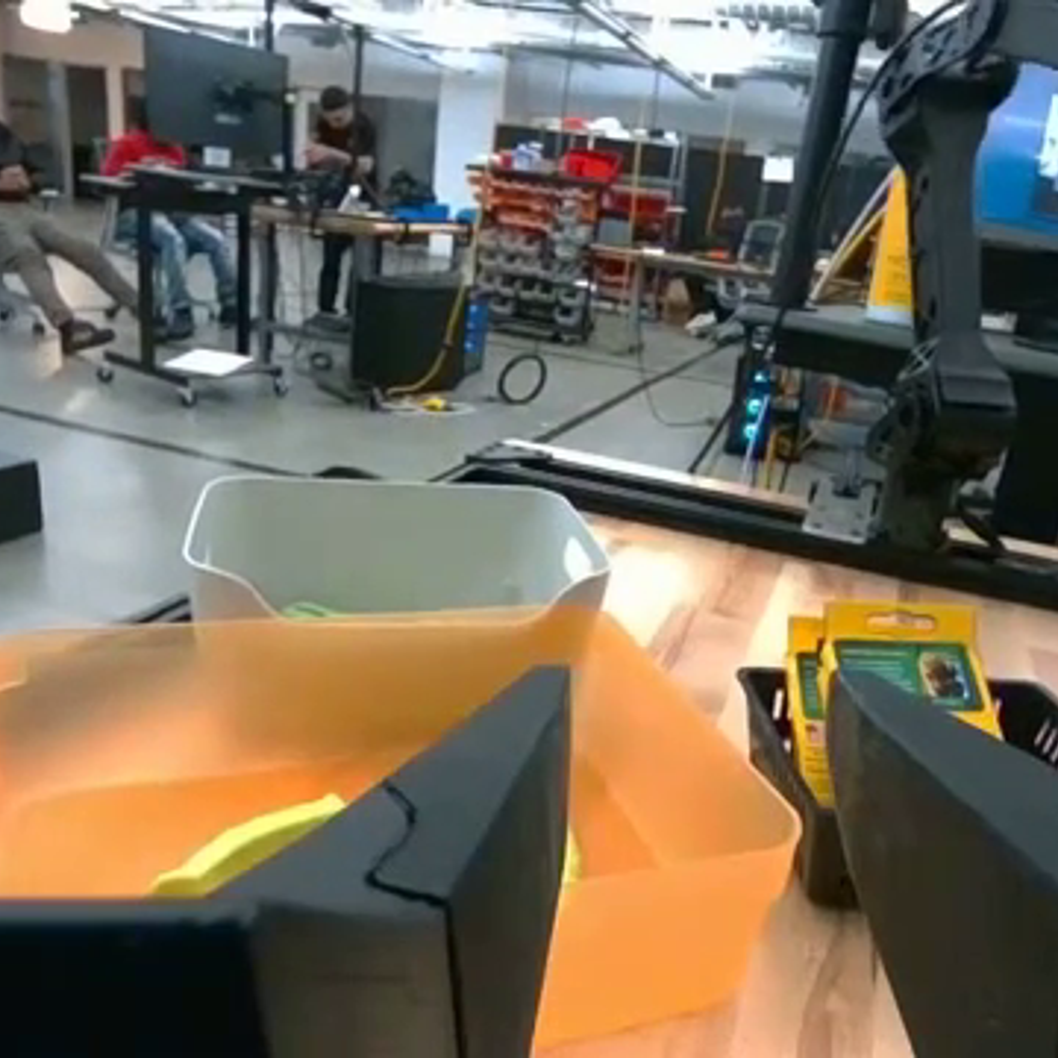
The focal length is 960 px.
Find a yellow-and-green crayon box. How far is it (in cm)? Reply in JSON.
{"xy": [903, 642], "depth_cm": 41.3}
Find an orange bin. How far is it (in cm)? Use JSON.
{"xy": [130, 736], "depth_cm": 37.8}
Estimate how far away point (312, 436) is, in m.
3.12
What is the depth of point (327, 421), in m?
3.32
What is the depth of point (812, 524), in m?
0.76
